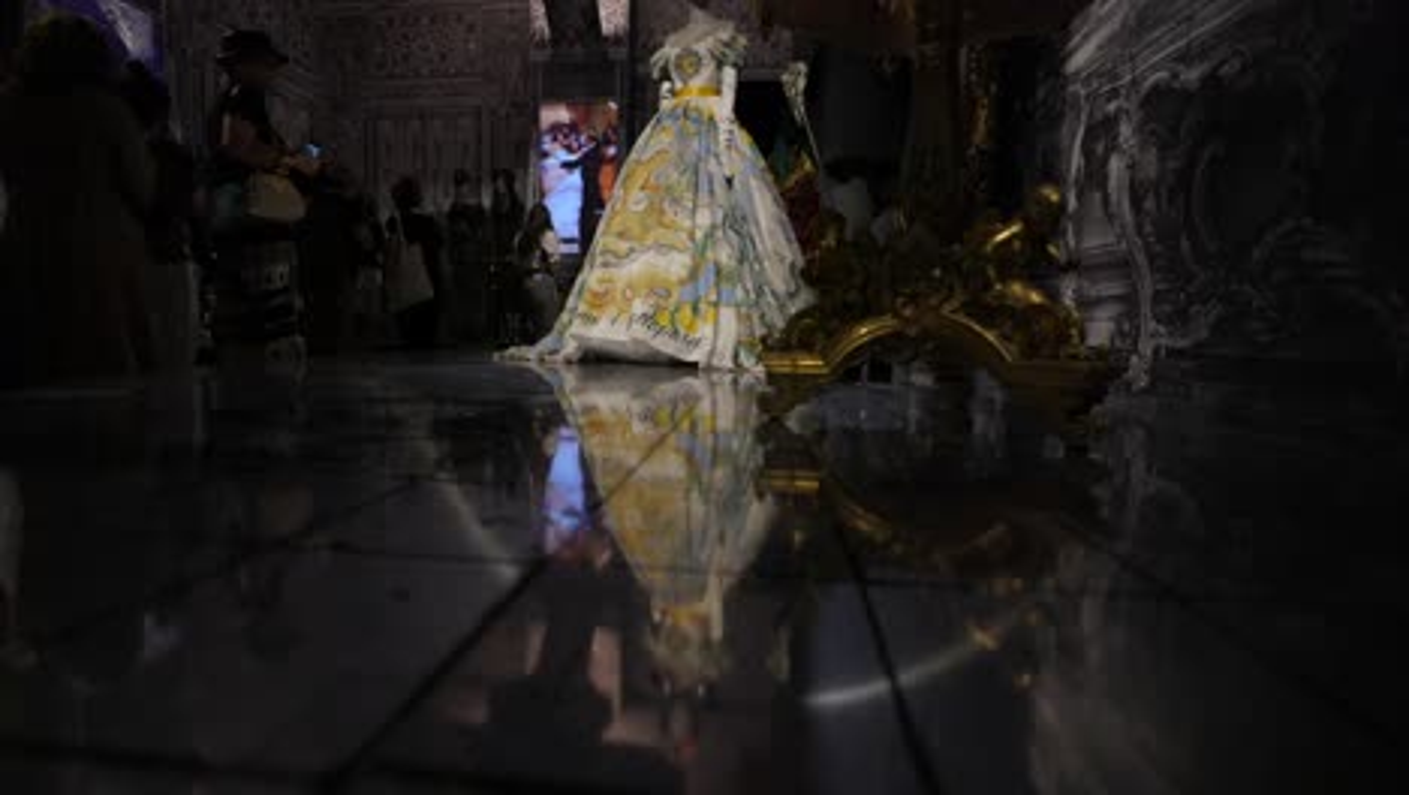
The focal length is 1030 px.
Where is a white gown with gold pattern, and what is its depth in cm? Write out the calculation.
Pixel: (687, 233)
Edges: (660, 359), (730, 25)
Size in the image = sqrt((730 - 660)**2 + (359 - 25)**2) = 341 px
Physical size ~ 148.0 cm
Distance = focal length * physical size / size in the image = 1030 * 148.0 / 341 = 447.0 cm
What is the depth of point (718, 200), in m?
4.427
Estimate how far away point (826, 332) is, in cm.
237.4
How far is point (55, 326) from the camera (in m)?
3.308
